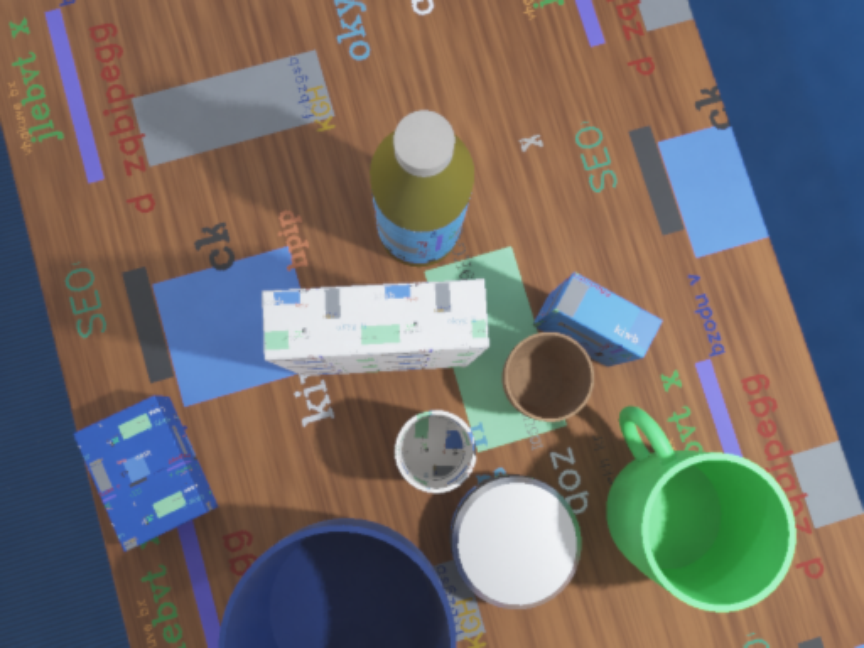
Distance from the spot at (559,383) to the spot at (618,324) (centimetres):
9.4 cm
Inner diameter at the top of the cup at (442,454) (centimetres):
4.6 cm
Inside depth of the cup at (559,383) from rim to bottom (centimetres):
5.3 cm
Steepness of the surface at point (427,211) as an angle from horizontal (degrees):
66 deg
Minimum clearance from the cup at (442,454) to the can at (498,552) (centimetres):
1.5 cm
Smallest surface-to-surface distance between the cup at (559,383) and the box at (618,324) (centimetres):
0.5 cm
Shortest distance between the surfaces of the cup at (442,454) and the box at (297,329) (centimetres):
3.0 cm
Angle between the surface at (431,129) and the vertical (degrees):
90 deg
